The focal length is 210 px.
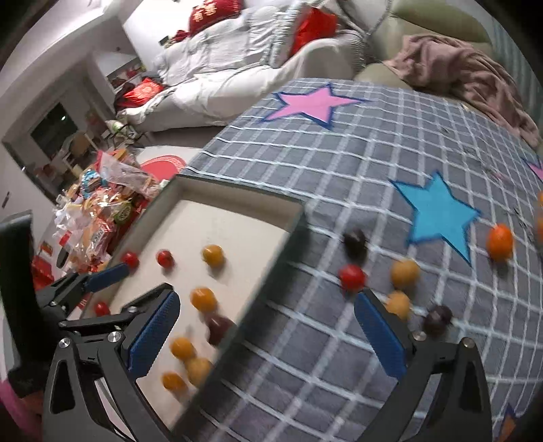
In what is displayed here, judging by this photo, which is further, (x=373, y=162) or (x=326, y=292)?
(x=373, y=162)

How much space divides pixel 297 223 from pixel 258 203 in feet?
0.200

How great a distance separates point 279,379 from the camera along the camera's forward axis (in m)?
0.141

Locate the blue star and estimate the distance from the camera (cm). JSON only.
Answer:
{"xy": [438, 211], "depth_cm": 17.3}

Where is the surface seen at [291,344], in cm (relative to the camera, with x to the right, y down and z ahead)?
(2.1, 9.3, 15.6)

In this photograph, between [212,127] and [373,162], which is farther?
[212,127]

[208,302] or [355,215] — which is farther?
[355,215]

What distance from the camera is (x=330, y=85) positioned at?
1.341ft

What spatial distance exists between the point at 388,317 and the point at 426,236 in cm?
14.0

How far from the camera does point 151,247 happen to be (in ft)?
0.862

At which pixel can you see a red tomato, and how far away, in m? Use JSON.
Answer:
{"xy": [352, 276], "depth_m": 0.156}

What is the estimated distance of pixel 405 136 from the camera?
24.8cm

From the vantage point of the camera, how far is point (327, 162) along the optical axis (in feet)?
0.845

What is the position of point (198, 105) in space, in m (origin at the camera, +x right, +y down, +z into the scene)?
(-0.471, -0.884, 1.204)

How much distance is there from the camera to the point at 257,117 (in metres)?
0.383

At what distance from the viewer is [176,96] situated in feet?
4.262

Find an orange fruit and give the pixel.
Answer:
(500,242)

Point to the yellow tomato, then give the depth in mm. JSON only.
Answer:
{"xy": [213, 256], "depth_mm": 204}

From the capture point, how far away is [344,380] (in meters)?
0.126

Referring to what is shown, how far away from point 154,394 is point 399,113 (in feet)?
1.822

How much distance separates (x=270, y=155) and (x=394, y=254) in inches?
8.66
